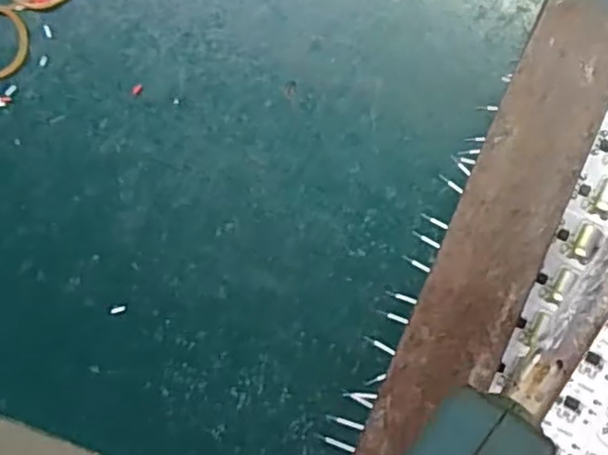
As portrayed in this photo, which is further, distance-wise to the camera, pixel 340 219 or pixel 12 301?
pixel 12 301

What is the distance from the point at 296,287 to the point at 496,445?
0.129 meters

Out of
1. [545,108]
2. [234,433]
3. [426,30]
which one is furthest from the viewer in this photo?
[234,433]

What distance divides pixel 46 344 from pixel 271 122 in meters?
0.125

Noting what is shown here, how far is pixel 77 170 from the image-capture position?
286mm

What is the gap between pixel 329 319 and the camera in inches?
10.42

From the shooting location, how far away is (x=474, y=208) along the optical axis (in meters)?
0.231

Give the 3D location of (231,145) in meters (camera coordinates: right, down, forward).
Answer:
(-0.027, -0.032, 0.269)

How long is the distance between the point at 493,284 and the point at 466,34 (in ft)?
0.302

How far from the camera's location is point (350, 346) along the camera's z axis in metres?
0.263

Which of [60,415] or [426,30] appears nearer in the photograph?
[426,30]

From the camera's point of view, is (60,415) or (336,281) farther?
(60,415)

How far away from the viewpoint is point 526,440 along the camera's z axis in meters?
0.150

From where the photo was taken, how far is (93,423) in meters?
0.294

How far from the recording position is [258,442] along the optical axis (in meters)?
0.275

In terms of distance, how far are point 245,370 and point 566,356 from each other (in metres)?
0.140

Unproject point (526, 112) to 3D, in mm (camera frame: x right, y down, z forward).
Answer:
(76, -39, 223)

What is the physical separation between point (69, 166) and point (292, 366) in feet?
0.383

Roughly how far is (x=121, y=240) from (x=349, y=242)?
0.297ft

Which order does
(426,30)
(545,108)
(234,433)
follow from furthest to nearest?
(234,433) → (426,30) → (545,108)

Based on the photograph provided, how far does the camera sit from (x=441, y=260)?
0.236 m

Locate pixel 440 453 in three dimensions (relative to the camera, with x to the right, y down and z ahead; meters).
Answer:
(0.030, 0.049, 0.150)

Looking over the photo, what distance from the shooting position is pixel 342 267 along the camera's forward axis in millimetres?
262
